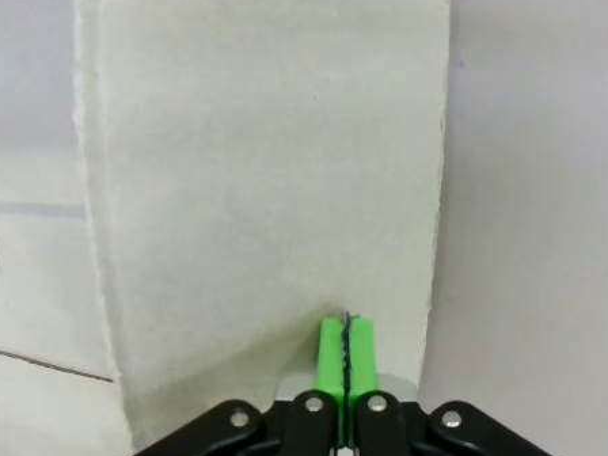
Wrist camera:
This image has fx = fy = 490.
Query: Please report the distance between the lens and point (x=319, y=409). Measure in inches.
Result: It's roughly 4.0 in from the lens.
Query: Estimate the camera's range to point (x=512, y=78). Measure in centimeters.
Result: It's about 17.3 cm away.
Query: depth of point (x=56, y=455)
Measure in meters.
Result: Depth: 0.273 m.
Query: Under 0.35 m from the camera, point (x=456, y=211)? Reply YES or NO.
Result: YES
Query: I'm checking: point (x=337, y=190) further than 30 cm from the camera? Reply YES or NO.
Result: NO
